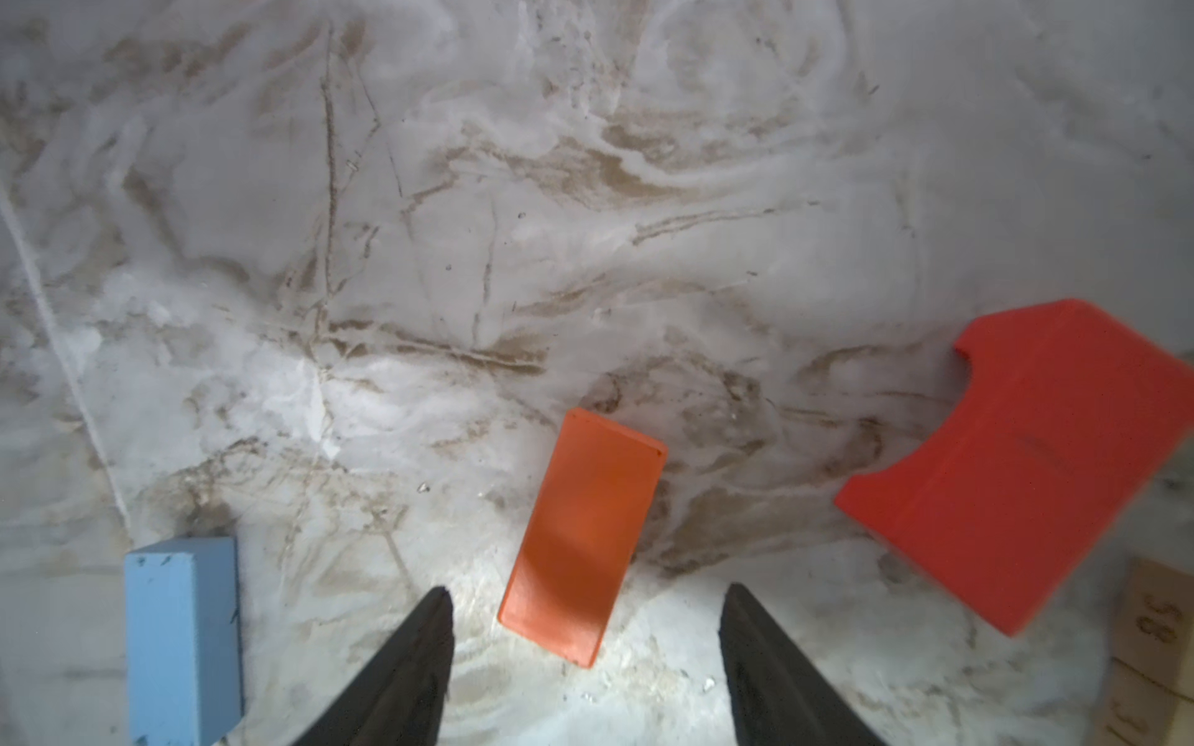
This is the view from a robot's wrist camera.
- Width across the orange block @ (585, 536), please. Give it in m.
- approx. 0.029 m
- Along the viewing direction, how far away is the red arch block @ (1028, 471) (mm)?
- approx. 85 mm
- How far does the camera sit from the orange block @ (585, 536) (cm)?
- approx. 11.4 cm
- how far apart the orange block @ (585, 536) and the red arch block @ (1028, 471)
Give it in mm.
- approx. 97 mm
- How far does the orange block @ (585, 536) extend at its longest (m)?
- approx. 0.061 m
